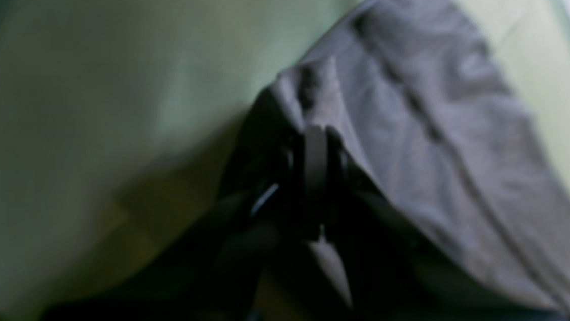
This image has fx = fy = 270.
[request] how far behind the spot at 322,165, depth-wise, is the t-shirt at 430,127, in mm? No need to be exact.
[reply] 136
[request] Can you tell how far the spot at 7,279 is from the camera, in mm? No need to be exact.
[reply] 126
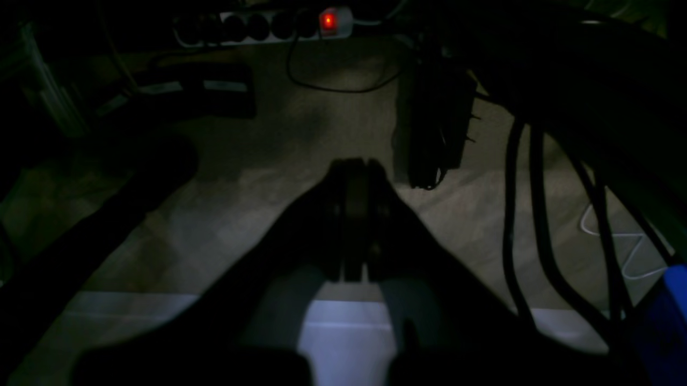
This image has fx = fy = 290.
[request] Can you tell how far the spot at 347,94 is from the camera, in mm? No need to be exact.
[reply] 657
